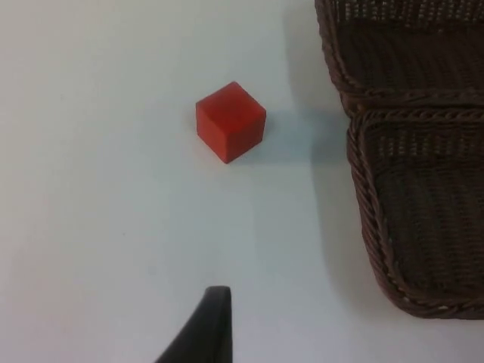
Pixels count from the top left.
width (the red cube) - 66 mm
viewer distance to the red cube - 429 mm
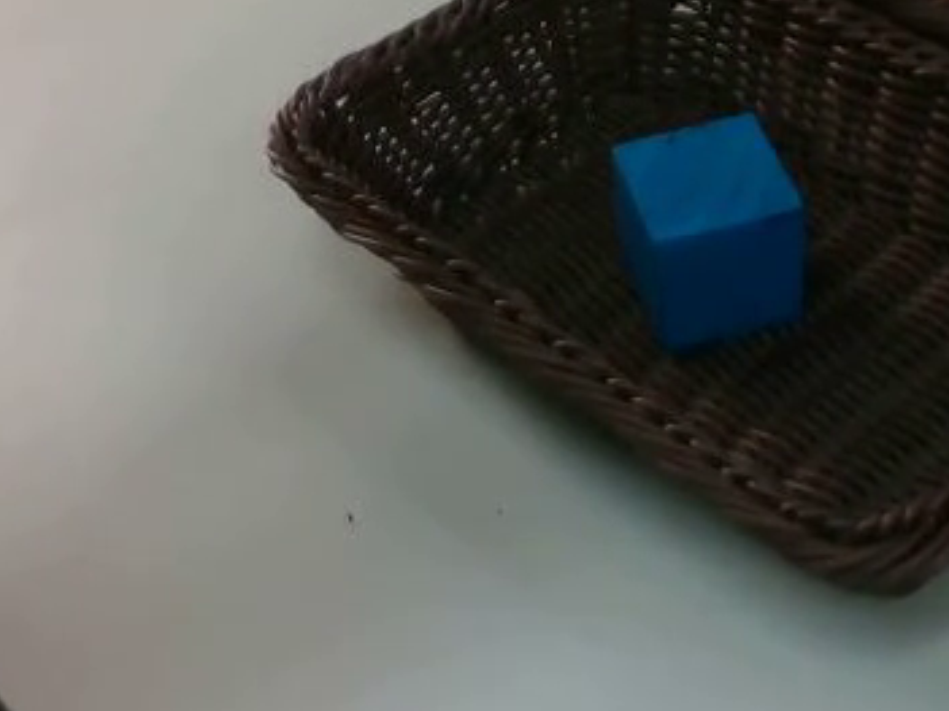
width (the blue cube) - 61 mm
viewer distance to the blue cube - 507 mm
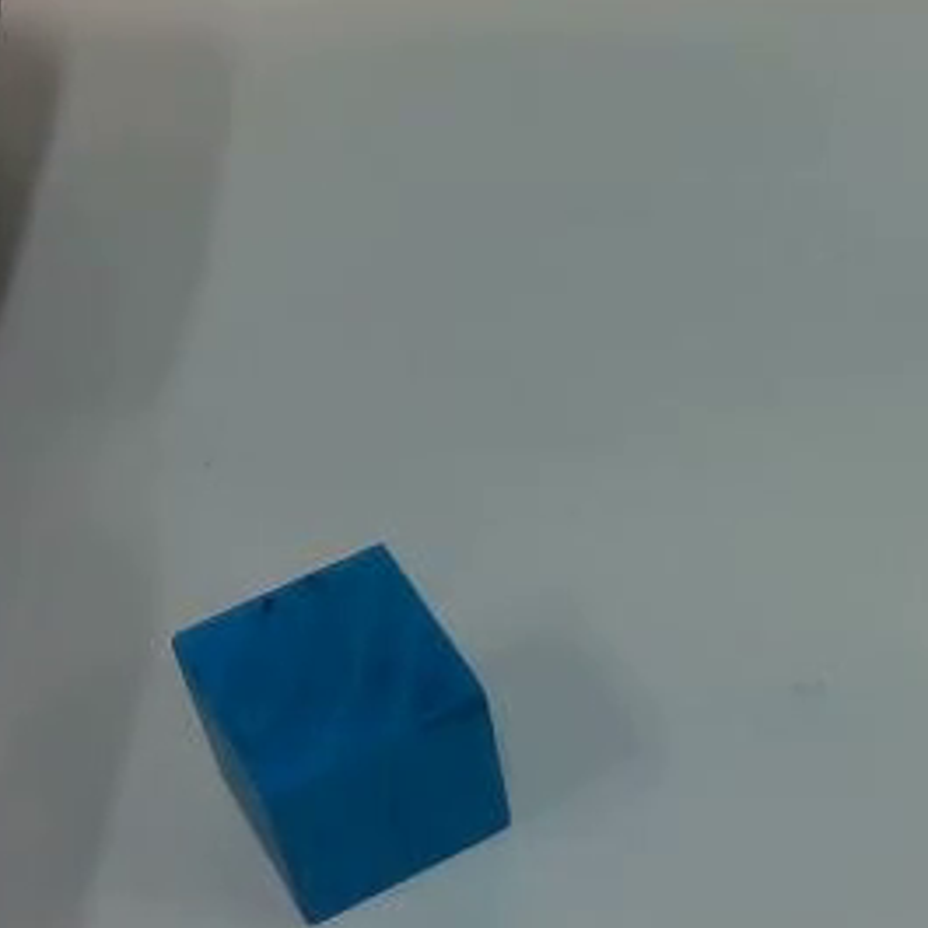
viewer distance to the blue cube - 424 mm
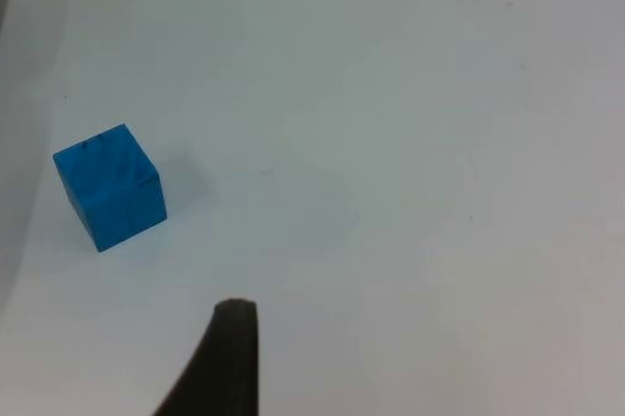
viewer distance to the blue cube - 423 mm
